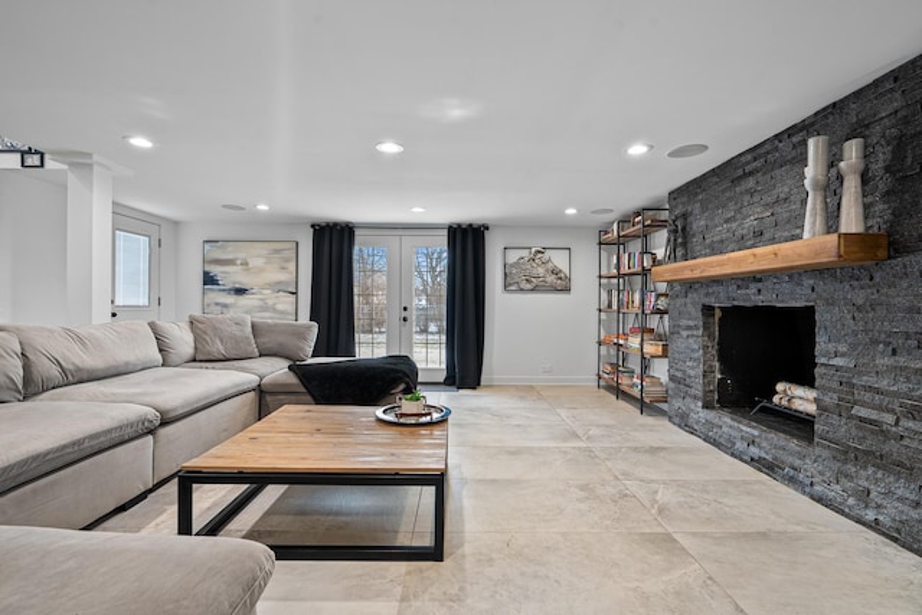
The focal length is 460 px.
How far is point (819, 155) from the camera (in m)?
2.303
